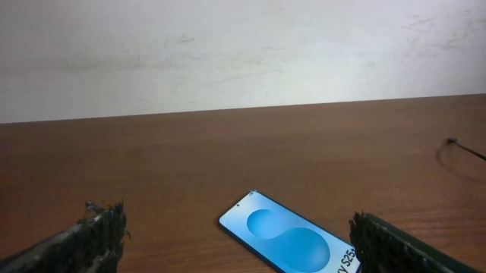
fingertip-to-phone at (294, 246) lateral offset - 2.3 in to the right
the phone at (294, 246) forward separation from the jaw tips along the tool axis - 4.8 in
